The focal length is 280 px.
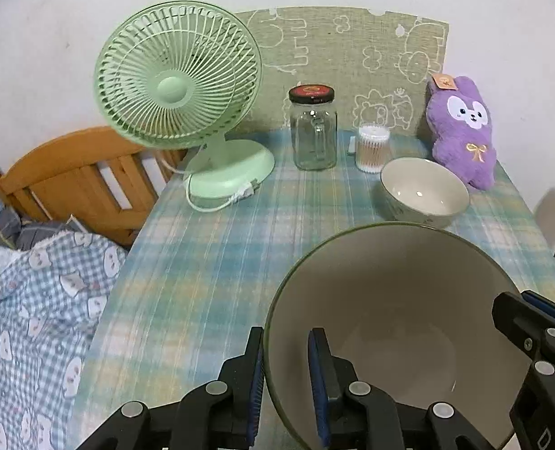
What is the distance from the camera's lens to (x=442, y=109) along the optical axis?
1.312ft

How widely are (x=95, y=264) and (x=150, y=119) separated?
0.61m

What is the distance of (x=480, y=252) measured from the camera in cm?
11.6

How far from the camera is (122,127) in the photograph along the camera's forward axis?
1.068 ft

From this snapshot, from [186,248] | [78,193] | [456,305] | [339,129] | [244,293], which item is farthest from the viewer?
[78,193]

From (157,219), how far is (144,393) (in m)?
0.28

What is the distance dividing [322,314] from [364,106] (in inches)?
19.71

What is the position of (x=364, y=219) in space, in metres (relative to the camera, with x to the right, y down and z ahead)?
(0.126, -0.010, 0.388)

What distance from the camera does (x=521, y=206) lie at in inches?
14.84

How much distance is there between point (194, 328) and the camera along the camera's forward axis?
0.968 feet

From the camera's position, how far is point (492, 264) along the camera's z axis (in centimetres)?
11.0

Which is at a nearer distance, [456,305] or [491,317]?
[491,317]

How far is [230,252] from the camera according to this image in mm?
372

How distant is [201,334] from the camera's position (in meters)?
0.29

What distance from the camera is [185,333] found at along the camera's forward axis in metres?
0.29

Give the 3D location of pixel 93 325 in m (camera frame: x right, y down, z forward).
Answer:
(-0.443, 0.222, 0.521)

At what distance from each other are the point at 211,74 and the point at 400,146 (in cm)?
39.8

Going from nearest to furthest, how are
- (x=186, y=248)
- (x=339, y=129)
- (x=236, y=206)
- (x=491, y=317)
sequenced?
(x=491, y=317), (x=186, y=248), (x=236, y=206), (x=339, y=129)

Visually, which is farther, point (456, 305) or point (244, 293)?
point (244, 293)

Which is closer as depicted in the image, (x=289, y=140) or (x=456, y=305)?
(x=456, y=305)

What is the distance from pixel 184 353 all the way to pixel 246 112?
0.32 meters

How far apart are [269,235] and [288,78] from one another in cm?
32.4

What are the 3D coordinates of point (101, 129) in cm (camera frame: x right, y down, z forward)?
(-43.5, -25.2, 56.3)
